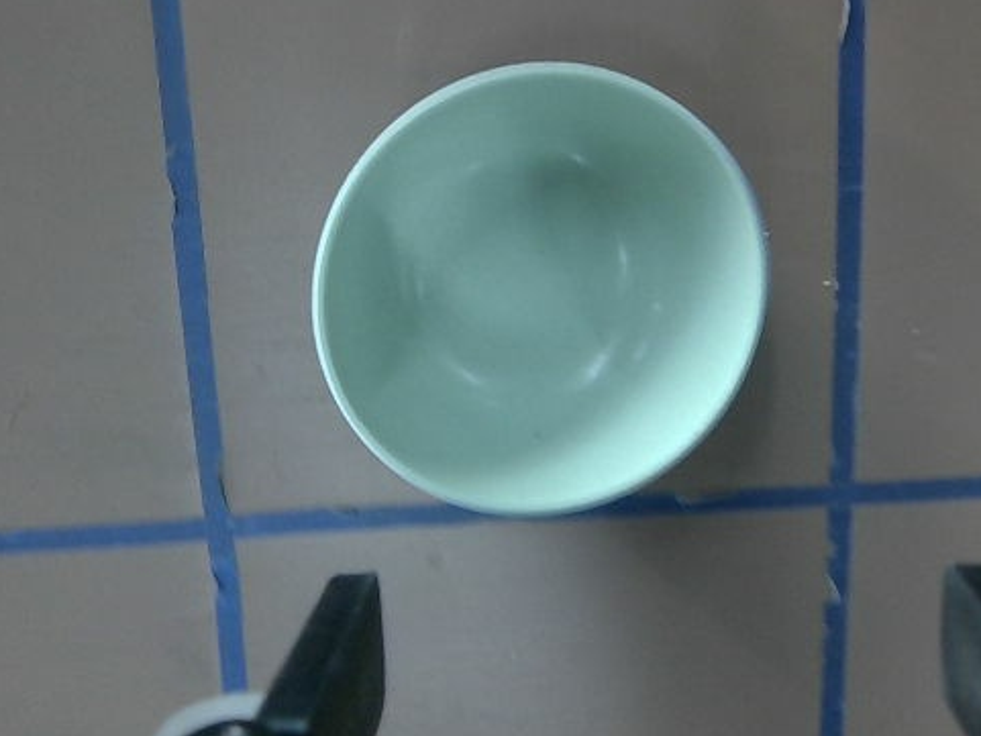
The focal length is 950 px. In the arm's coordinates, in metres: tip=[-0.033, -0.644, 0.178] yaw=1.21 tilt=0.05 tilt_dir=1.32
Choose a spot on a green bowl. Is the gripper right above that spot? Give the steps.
Green bowl: at (543, 259)
Where the gripper would land: (595, 356)
Gap right in the picture ≈ -0.019 m
Gap up in the picture ≈ 0.036 m
Picture right, in the arm's axes = (cos(yaw), sin(yaw)) = (cos(1.21), sin(1.21)) = (0.353, 0.936)
Picture up, in the arm's axes = (-sin(yaw), cos(yaw)) = (-0.936, 0.353)
Move = gap right × picture right + gap up × picture up = -0.019 × (0.353, 0.936) + 0.036 × (-0.936, 0.353) = (-0.040, -0.005) m
Target = tip + move = (-0.033, -0.644) + (-0.040, -0.005) = (-0.073, -0.649) m
Length of the move = √((-0.040)² + (-0.005)²) = 0.040 m
Lined up (within 0.02 m)? 0.040 ≥ 0.02, so no
